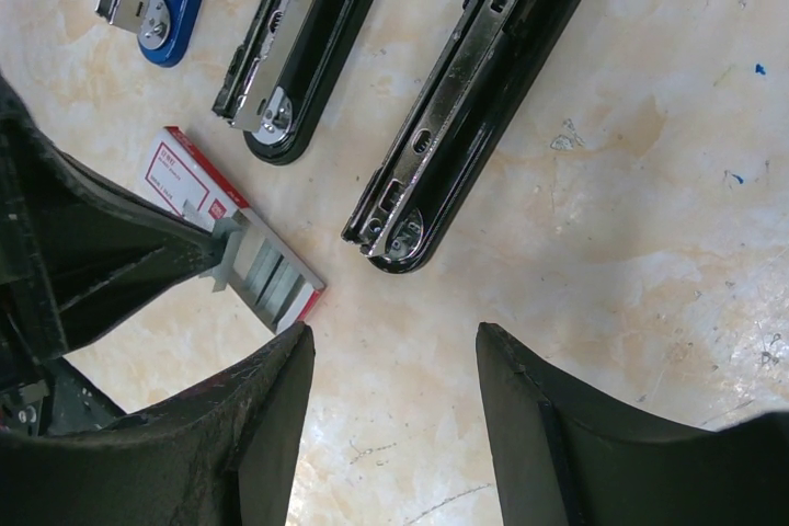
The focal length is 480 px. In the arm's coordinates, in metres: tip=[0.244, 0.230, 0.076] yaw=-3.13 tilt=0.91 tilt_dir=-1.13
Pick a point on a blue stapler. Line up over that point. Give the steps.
Blue stapler: at (159, 44)
Where the gripper would land: (467, 305)
Gap right in the picture ~ -0.176 m
Gap up in the picture ~ 0.134 m
Picture right, in the arm's axes = (cos(yaw), sin(yaw)) = (cos(-3.13), sin(-3.13)) = (-1.000, -0.012)
Picture up, in the arm's axes = (-sin(yaw), cos(yaw)) = (0.012, -1.000)
Move = gap right * picture right + gap up * picture up = -0.176 * (-1.000, -0.012) + 0.134 * (0.012, -1.000) = (0.178, -0.132) m
Goal = tip + move = (0.244, 0.230) + (0.178, -0.132) = (0.422, 0.098) m
Distance to move = sqrt(0.178**2 + (-0.132)**2) = 0.222 m
Already lined up (within 0.02 m)? 0.222 >= 0.02, so no
